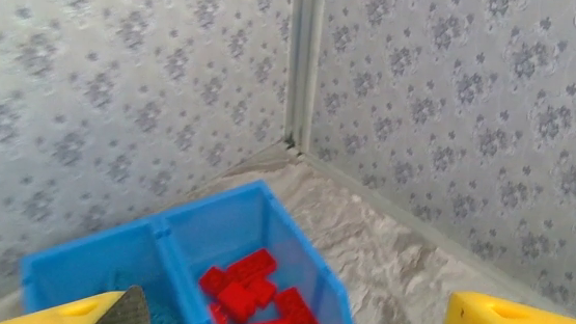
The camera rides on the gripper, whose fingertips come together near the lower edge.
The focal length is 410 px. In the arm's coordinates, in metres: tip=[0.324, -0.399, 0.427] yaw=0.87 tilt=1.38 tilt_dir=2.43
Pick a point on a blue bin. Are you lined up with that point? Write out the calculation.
Blue bin: pixel (167, 248)
Where the gripper would land, going straight down: below the image
Offset right in the image ≈ -0.127 m
Offset up in the image ≈ 0.266 m
Image right, in the arm's axes = (cos(yaw), sin(yaw)) = (cos(0.87), sin(0.87)) = (0.645, 0.764)
Image up, in the arm's axes = (-sin(yaw), cos(yaw)) = (-0.764, 0.645)
Move = offset right × image right + offset up × image up = -0.127 × (0.645, 0.764) + 0.266 × (-0.764, 0.645) = (-0.285, 0.075) m
New position = tip + move = (0.324, -0.399) + (-0.285, 0.075) = (0.039, -0.324) m
Length of the move = √((-0.285)² + 0.075²) = 0.295 m
Lined up (within 0.02 m)? 0.295 ≥ 0.02, so no
